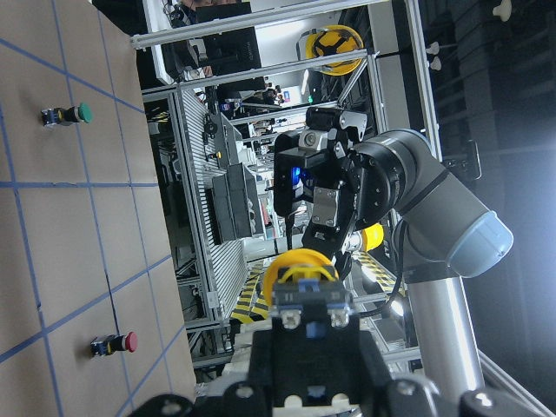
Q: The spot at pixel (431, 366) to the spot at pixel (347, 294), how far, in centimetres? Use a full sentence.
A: As the crow flies, the spot at pixel (431, 366) to the spot at pixel (347, 294) is 46.7 cm.
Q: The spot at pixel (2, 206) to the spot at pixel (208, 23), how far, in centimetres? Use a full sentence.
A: As the crow flies, the spot at pixel (2, 206) to the spot at pixel (208, 23) is 86.8 cm.
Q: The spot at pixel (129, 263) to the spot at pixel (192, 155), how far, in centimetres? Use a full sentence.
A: As the crow flies, the spot at pixel (129, 263) to the spot at pixel (192, 155) is 100.1 cm.
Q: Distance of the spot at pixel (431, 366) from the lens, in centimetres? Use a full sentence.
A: From where the picture was taken, the spot at pixel (431, 366) is about 54.2 cm away.
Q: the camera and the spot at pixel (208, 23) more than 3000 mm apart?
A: no
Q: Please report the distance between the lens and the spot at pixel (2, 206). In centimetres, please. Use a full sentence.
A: From where the picture was taken, the spot at pixel (2, 206) is about 59.6 cm away.
